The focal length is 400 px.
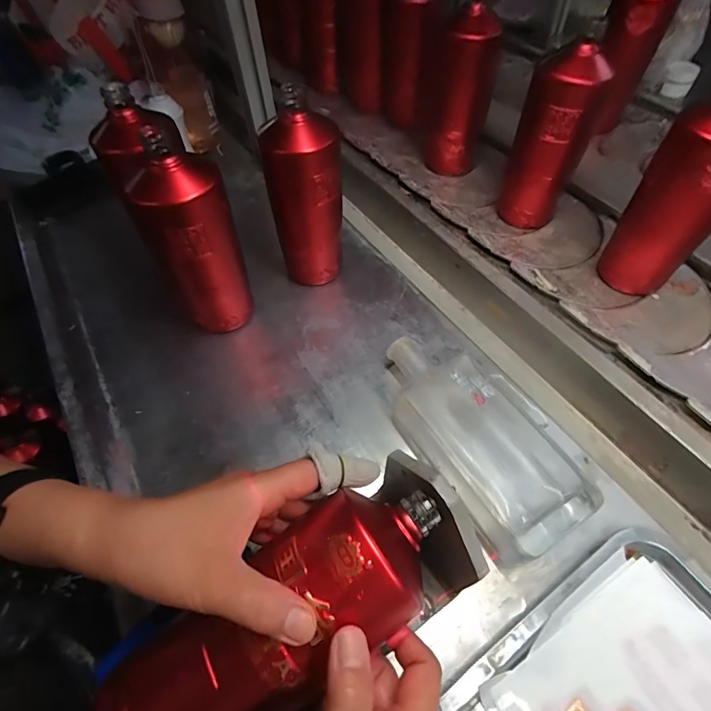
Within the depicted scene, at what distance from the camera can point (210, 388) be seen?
0.43 meters

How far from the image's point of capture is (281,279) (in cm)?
53.6

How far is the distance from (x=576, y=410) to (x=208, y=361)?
418 millimetres

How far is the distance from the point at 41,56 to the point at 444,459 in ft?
2.93

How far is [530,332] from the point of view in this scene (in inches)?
17.92

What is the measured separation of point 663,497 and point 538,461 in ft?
0.52

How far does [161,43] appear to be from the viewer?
0.62 meters

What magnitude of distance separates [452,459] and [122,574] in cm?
25.2

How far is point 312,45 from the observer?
30.63 inches

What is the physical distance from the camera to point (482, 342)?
507mm

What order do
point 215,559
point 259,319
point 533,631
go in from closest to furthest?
point 215,559
point 533,631
point 259,319

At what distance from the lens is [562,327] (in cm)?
44.0

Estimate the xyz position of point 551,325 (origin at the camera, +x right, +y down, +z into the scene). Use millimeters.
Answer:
(216, -33, 441)

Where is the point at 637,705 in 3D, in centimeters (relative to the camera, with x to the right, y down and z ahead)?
(19.7, 24.5, 28.0)

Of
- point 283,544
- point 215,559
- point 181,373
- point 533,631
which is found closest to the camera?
point 215,559

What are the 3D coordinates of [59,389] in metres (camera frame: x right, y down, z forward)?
(-0.315, 0.037, 0.426)

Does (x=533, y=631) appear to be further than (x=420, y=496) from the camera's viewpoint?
Yes

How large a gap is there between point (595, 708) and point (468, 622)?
9.4 cm

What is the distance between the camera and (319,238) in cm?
46.7

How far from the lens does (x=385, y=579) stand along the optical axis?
21.4cm

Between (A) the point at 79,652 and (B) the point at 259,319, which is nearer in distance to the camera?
(A) the point at 79,652

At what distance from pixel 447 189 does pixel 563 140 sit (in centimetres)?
17.9

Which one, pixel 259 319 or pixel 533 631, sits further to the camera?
pixel 259 319
